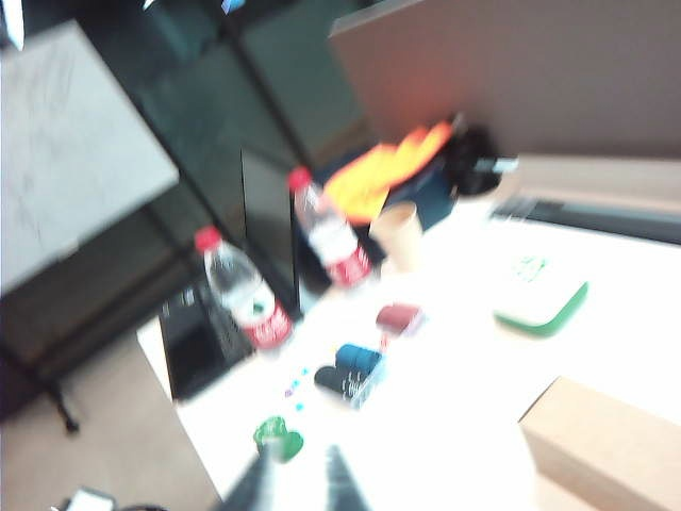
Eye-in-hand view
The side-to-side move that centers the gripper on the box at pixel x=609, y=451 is 7.6 in to the right.
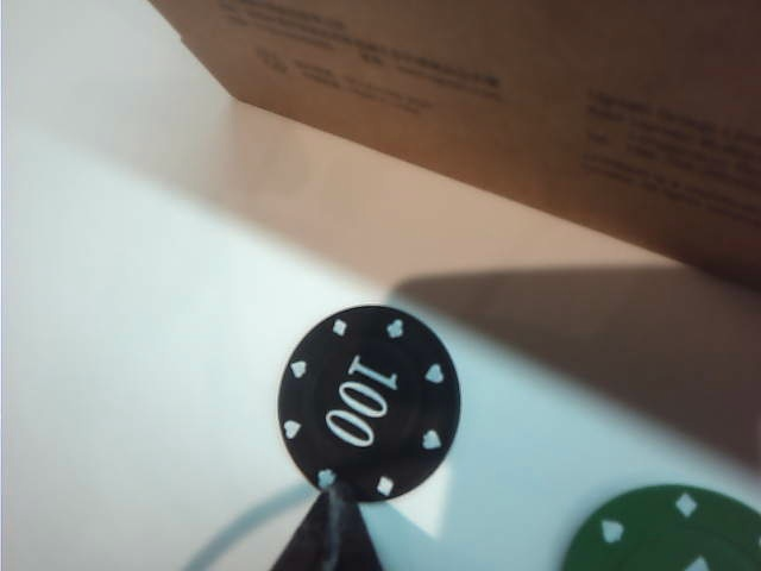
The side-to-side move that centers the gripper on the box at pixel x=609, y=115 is 1.4 in to the right.
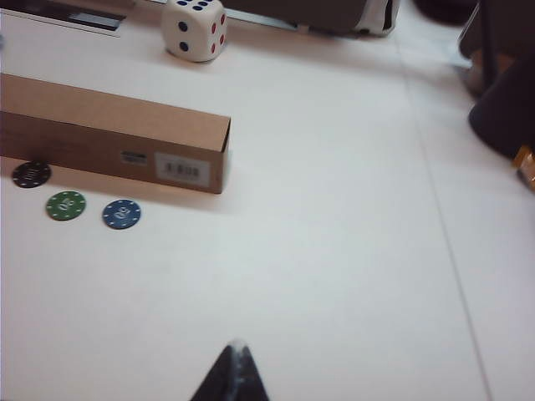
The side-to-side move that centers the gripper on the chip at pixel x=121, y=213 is 6.2 in to the left.
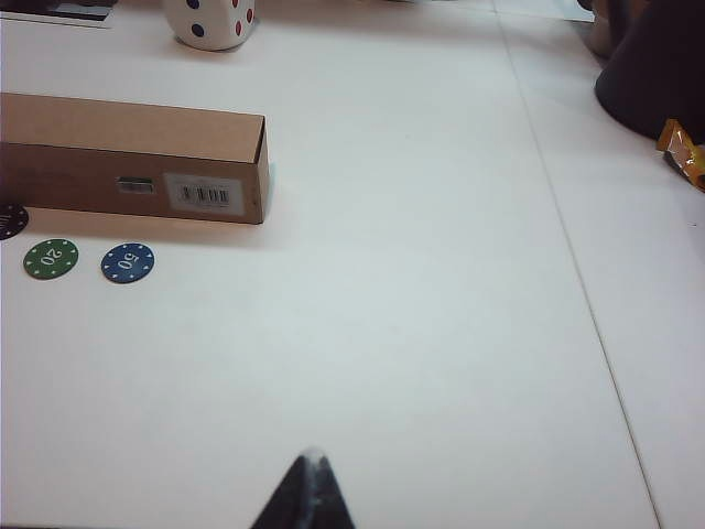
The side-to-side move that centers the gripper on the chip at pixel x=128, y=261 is 7.0 in to the left.
